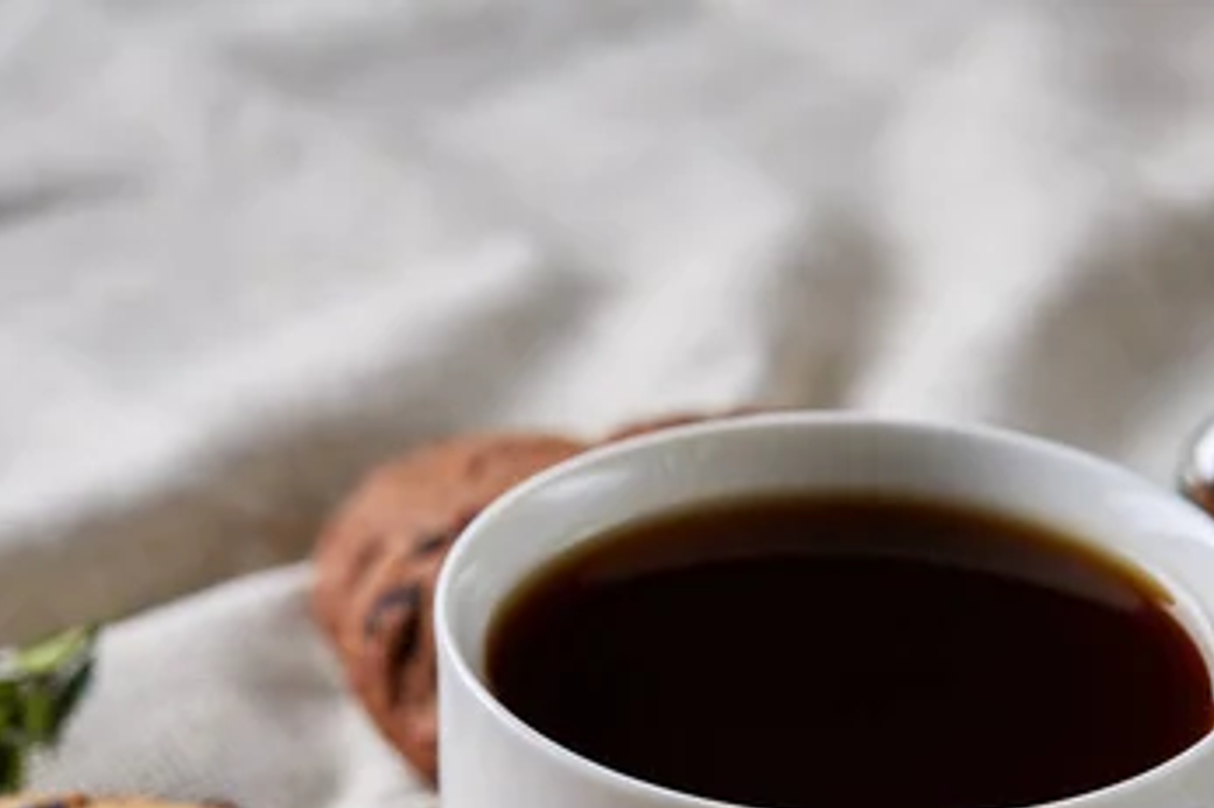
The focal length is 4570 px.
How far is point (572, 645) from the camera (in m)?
0.499
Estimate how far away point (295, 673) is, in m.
0.660
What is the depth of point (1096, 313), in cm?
76.1
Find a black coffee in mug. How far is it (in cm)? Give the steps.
Pixel: (851, 662)
Opposite edges: (488, 641), (1208, 676)
Size in pixels = √((1208 − 488)² + (676 − 641)²) = 721 px
Actual size ≈ 7.9 cm
Distance = focal length × actual size / size in pixels = 4570 × 7.9 / 721 = 50.1 cm
